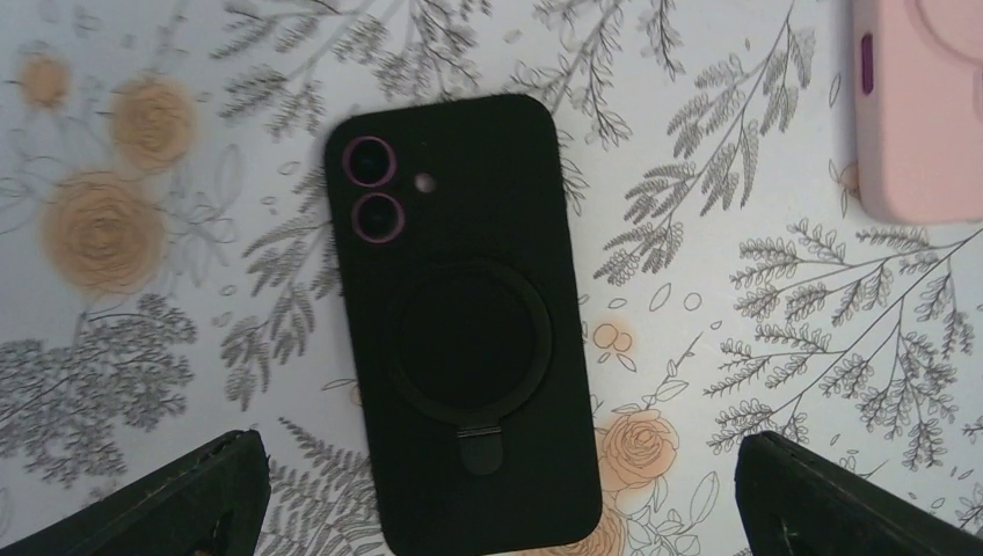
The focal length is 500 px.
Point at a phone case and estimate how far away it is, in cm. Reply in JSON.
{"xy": [461, 286], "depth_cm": 16.3}
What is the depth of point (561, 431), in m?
0.170
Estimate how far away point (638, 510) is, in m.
0.180
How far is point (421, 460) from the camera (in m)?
0.169
